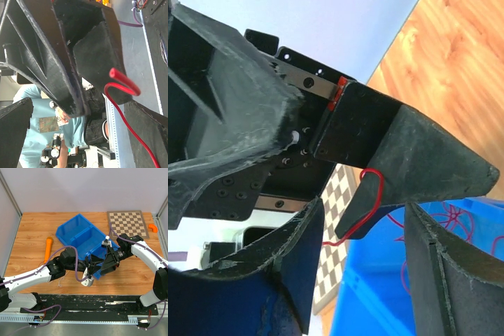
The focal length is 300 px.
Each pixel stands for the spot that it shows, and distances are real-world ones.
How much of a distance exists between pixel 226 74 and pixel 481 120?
345 mm

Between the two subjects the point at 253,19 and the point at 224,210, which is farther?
the point at 253,19

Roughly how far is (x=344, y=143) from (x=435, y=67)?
35.1cm

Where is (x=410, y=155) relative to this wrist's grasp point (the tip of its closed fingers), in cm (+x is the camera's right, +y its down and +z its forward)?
(2.7, -2.6, 1.6)

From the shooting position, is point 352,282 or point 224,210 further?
point 352,282

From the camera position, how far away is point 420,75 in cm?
49.5

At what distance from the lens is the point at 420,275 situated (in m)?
0.10

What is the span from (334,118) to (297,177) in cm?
5.1

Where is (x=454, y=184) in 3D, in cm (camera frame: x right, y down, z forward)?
(5.5, 0.8, 13.7)

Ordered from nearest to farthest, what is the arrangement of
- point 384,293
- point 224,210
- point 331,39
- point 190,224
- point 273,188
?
point 224,210, point 273,188, point 384,293, point 331,39, point 190,224

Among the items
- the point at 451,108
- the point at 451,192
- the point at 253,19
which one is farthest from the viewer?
the point at 253,19

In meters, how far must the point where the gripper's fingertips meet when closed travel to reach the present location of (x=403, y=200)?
0.03

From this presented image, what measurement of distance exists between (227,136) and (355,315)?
386 mm

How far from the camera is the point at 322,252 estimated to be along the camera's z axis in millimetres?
686

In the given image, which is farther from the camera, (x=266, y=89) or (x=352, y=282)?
(x=352, y=282)

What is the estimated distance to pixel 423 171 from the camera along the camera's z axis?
6.07 inches

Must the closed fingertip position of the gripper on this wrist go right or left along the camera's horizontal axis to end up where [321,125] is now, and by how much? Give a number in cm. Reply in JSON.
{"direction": "left", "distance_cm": 2.2}

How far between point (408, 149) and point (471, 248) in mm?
88

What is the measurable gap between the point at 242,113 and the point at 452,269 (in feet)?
0.23

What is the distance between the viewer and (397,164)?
172 mm

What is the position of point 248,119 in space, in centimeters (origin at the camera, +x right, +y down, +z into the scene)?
(-2.3, -1.3, 8.4)

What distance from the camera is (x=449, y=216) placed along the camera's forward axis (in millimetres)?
383

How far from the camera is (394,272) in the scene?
40.3 cm

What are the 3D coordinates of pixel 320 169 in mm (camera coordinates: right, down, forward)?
(-10, 1, 202)

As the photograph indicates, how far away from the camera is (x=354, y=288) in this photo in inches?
14.79

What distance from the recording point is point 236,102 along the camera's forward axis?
0.308 feet

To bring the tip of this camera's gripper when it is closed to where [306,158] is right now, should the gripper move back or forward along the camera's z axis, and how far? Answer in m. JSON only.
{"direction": "forward", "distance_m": 0.044}
